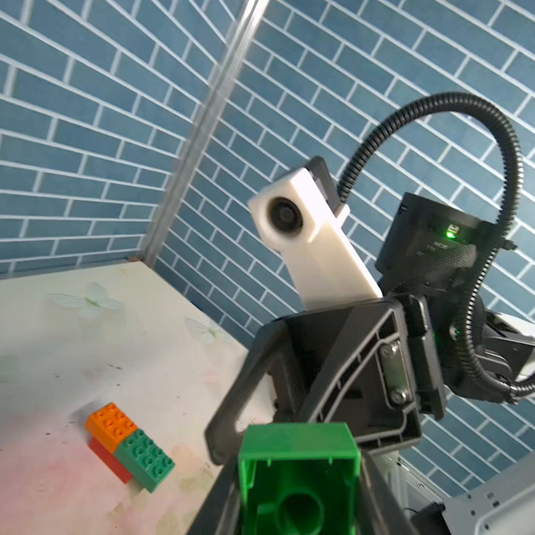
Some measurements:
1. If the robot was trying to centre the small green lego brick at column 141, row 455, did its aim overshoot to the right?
yes
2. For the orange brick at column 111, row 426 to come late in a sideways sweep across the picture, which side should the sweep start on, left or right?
right
